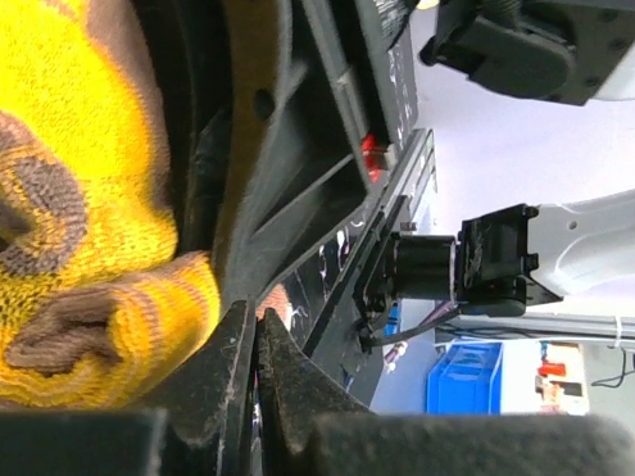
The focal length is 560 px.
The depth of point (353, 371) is 452 millimetres.
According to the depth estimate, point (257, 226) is 187 millimetres from the camera.
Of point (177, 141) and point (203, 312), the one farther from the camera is point (177, 141).
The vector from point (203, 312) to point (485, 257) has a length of 373 millimetres.
